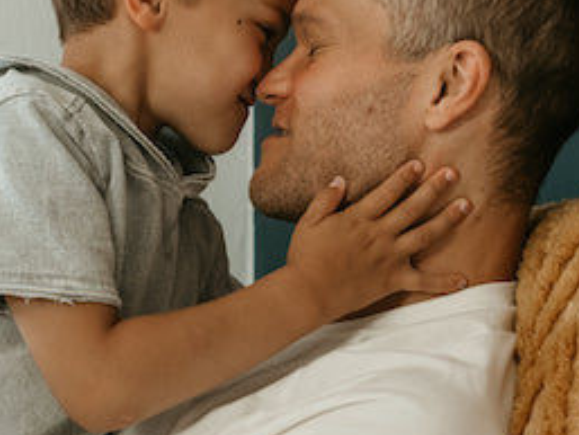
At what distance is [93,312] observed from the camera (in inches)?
45.4

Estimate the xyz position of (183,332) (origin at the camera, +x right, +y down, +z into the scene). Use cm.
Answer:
(-8, 9, 115)

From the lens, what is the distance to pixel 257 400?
3.84 ft

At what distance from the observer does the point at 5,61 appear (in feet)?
4.31

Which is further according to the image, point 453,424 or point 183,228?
point 183,228

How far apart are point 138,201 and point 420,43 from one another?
0.95ft

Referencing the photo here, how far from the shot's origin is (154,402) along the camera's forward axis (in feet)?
3.76

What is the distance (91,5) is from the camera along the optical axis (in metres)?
1.42

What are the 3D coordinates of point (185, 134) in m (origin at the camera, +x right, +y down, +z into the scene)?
(-0.10, -0.08, 1.42)

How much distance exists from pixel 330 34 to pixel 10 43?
1.60 metres

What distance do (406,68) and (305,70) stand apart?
0.31 feet

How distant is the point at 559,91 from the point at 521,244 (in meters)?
0.13

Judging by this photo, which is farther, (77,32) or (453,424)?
(77,32)

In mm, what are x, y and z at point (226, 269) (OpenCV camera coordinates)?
(-65, 53, 1499)

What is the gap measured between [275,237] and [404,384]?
1.66 meters

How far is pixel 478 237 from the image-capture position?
3.96 feet

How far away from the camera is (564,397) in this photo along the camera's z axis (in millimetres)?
1026

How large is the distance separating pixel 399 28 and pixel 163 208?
28 cm

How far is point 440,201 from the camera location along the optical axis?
120cm

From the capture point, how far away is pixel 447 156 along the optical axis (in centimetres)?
119

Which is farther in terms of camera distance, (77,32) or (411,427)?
(77,32)
